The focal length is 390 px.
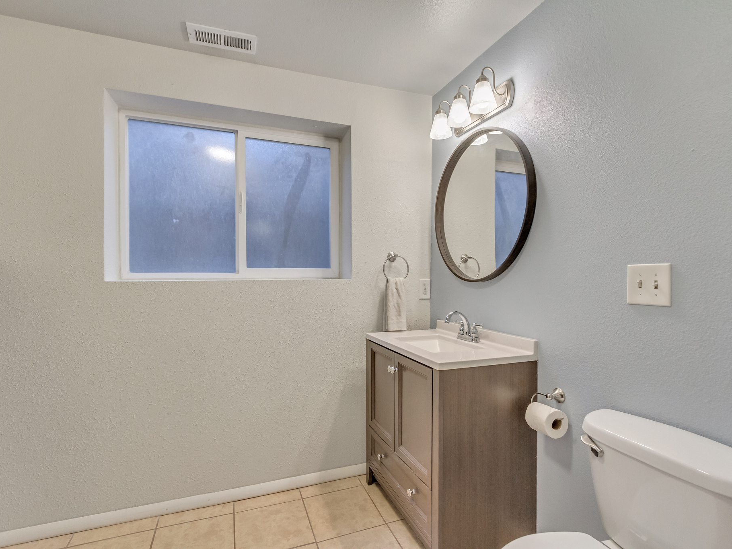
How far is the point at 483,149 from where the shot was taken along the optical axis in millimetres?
1744

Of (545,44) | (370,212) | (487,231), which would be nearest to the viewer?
(545,44)

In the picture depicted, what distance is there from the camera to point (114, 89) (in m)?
1.70

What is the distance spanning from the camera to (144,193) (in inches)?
75.3

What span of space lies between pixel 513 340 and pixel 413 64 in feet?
4.51

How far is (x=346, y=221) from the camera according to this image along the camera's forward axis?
6.95 feet

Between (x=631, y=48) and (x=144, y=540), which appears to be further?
(x=144, y=540)

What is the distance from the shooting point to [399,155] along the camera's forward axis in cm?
214

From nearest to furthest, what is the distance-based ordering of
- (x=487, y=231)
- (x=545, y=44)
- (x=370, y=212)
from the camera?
1. (x=545, y=44)
2. (x=487, y=231)
3. (x=370, y=212)

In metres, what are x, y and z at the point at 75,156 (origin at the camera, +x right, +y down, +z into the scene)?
(-1.21, -0.49, 1.65)

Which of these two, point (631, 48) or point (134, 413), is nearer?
point (631, 48)

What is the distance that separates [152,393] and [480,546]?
4.86ft

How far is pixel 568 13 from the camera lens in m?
1.35

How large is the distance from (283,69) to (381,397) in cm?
168

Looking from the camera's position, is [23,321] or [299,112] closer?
[23,321]

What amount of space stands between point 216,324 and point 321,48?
1359mm

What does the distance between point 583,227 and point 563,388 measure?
22.3 inches

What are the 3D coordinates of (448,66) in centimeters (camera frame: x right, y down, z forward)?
(41, -102, 189)

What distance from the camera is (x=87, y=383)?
65.9 inches

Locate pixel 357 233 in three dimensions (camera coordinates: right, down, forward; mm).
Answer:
(-44, -219, 2064)

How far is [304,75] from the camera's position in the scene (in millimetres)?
1976

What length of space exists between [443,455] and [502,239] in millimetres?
881

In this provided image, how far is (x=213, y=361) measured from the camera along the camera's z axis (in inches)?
72.3
